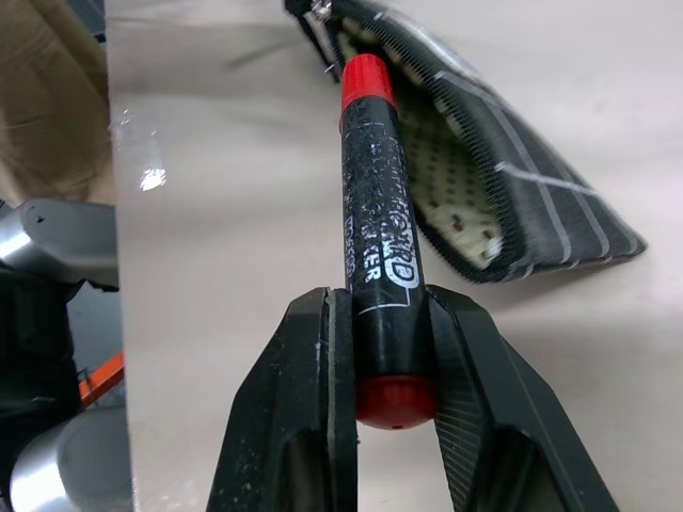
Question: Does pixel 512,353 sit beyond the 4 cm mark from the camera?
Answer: Yes

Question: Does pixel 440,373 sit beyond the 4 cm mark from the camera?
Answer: Yes

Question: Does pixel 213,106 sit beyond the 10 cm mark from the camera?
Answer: Yes

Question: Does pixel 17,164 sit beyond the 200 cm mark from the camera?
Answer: No

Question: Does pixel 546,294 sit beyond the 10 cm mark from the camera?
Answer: Yes

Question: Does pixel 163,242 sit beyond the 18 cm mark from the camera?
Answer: Yes

